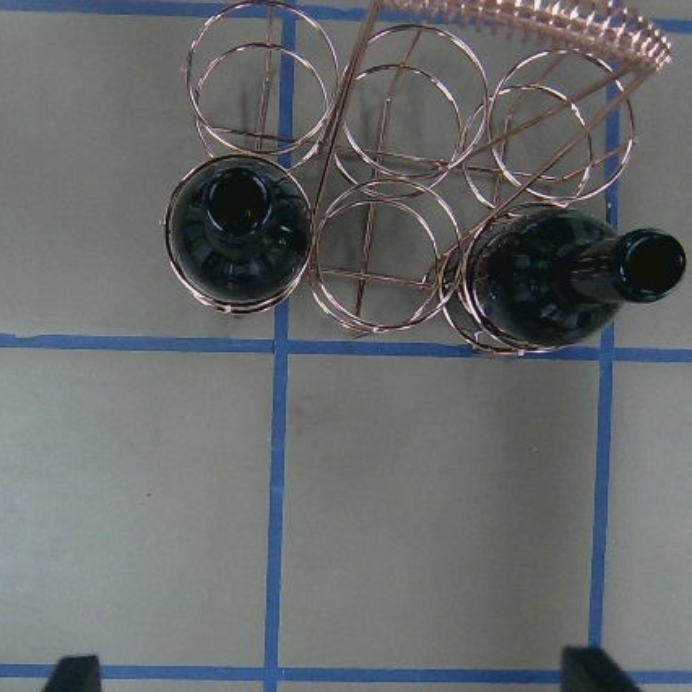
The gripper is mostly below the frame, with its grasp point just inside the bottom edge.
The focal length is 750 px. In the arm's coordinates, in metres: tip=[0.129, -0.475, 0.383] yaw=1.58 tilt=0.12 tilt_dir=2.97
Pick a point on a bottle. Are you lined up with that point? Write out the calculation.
Bottle: at (239, 210)
Going straight down, the gripper lands at: (278, 484)
Offset right in the image ≈ -0.020 m
Offset up in the image ≈ 0.130 m
Image right, in the arm's axes = (cos(yaw), sin(yaw)) = (cos(1.58), sin(1.58)) = (-0.009, 1.000)
Image up, in the arm's axes = (-sin(yaw), cos(yaw)) = (-1.000, -0.009)
Move = offset right × image right + offset up × image up = -0.020 × (-0.009, 1.000) + 0.130 × (-1.000, -0.009) = (-0.130, -0.021) m
Goal = tip + move = (0.129, -0.475) + (-0.130, -0.021) = (-0.001, -0.496) m
Length of the move = √((-0.130)² + (-0.021)²) = 0.132 m
Lined up (within 0.02 m)? 0.132 ≥ 0.02, so no
